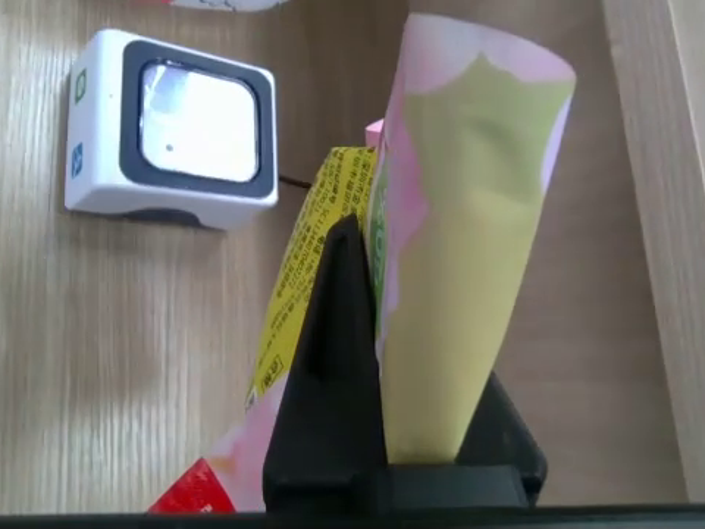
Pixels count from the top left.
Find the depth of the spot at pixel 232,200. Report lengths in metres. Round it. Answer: 0.30
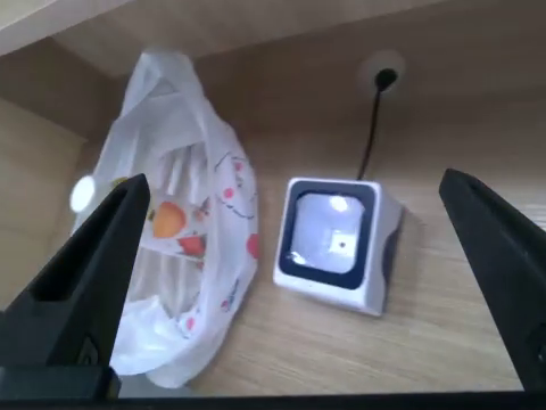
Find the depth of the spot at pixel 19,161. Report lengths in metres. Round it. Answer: 0.64
